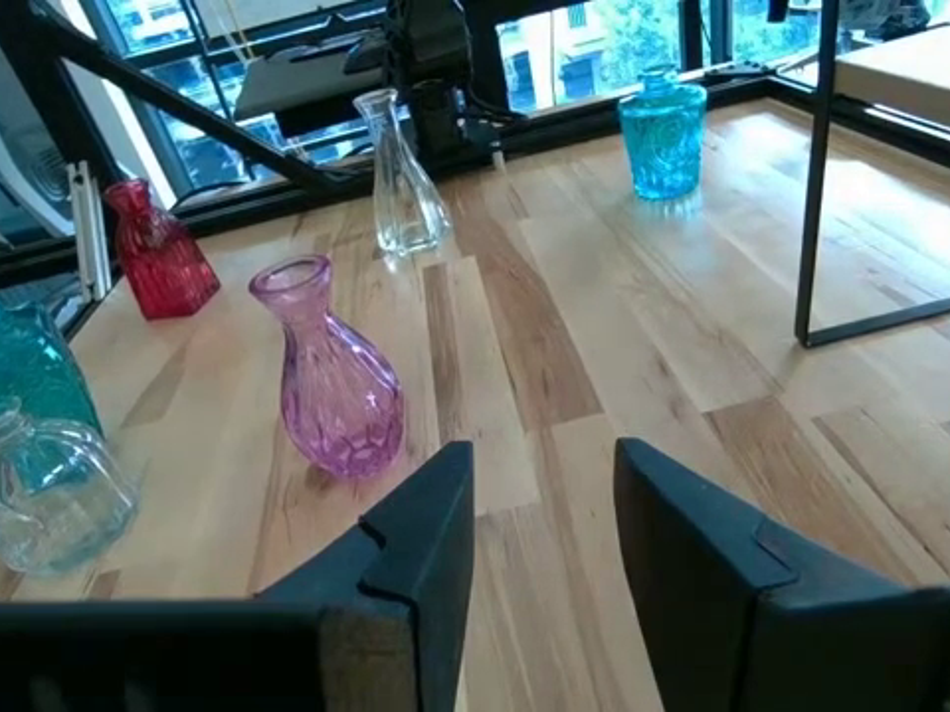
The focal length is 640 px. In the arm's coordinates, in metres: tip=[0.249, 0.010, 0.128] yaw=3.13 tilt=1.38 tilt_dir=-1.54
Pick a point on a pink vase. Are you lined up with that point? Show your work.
Pink vase: at (325, 376)
Spot straight below the gripper: below the picture
Offset right in the picture ≈ -0.104 m
Offset up in the picture ≈ 0.169 m
Picture right, in the arm's axes = (cos(yaw), sin(yaw)) = (cos(3.13), sin(3.13)) = (-1.000, 0.012)
Picture up, in the arm's axes = (-sin(yaw), cos(yaw)) = (-0.012, -1.000)
Move = offset right · picture right + offset up · picture up = -0.104 · (-1.000, 0.012) + 0.169 · (-0.012, -1.000) = (0.102, -0.170) m
New position = tip + move = (0.249, 0.010) + (0.102, -0.170) = (0.351, -0.160) m
Length of the move = √(0.102² + (-0.170)²) = 0.198 m
Lined up (within 0.02 m)? 0.198 ≥ 0.02, so no
